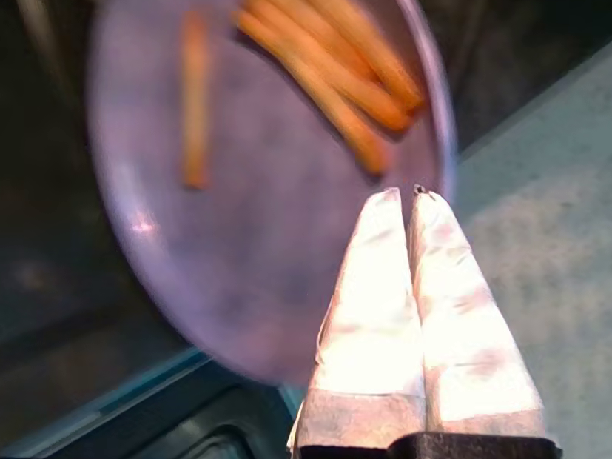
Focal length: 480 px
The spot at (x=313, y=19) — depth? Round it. Approx. 18cm
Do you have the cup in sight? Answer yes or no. No
